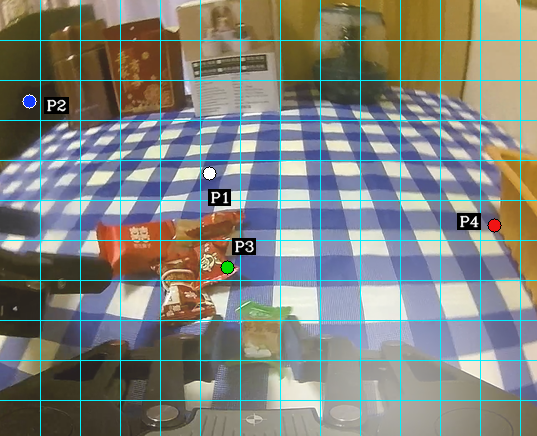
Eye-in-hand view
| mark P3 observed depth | 18.9cm |
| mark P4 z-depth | 22.9cm |
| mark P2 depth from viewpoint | 59.2cm |
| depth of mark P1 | 31.0cm |
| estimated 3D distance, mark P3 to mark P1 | 14.7cm |
